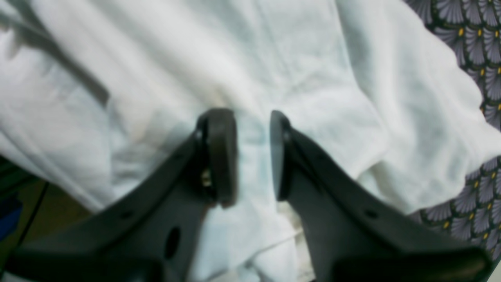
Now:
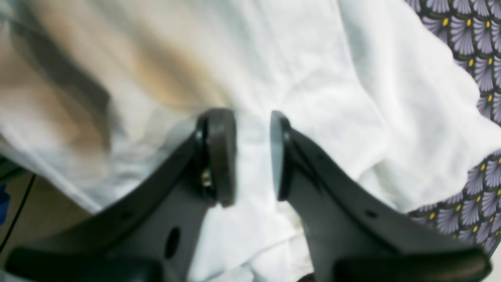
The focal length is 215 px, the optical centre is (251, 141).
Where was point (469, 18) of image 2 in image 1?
[479, 29]
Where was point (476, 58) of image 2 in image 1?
[486, 67]
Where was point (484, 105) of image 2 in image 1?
[494, 114]
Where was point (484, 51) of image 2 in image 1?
[493, 60]
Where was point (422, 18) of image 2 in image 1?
[434, 28]
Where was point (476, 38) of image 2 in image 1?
[486, 48]
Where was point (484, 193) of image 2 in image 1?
[494, 201]
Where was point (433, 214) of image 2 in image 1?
[445, 222]
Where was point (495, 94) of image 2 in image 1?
out of view
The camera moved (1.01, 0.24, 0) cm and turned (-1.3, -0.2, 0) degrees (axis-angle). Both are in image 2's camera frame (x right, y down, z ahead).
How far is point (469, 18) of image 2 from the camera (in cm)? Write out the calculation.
Same point in image 1: (479, 29)
Lens distortion: too large to triangulate
Depth by eye ≈ 13.8 cm
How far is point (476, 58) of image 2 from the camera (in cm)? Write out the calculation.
Same point in image 1: (486, 67)
Lens distortion: too large to triangulate
Depth by eye ≈ 14.6 cm
